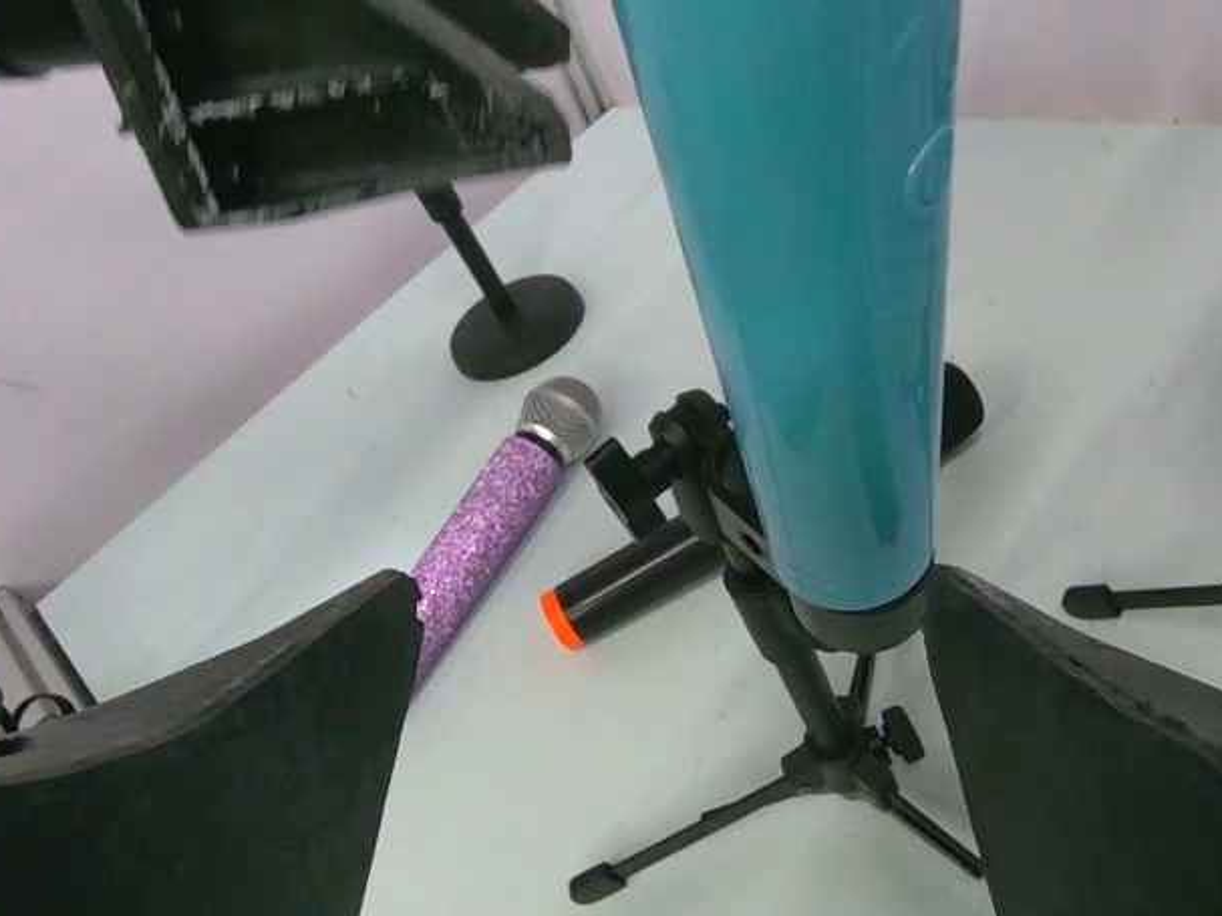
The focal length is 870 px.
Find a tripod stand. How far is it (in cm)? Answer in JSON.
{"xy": [840, 759], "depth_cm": 31.8}
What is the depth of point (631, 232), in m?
0.723
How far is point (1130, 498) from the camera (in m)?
0.397
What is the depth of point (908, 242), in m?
0.097
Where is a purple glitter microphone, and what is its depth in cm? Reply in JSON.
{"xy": [508, 494], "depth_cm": 49.8}
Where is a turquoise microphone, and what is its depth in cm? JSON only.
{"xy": [794, 89], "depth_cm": 7.9}
